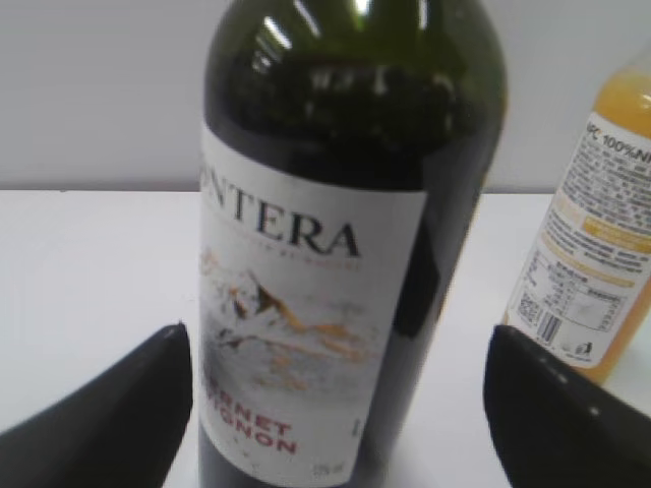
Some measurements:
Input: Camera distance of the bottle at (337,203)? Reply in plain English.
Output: Roughly 0.085 meters from the viewpoint.
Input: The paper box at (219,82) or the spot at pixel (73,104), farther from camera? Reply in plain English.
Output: I don't see any paper box in this image.
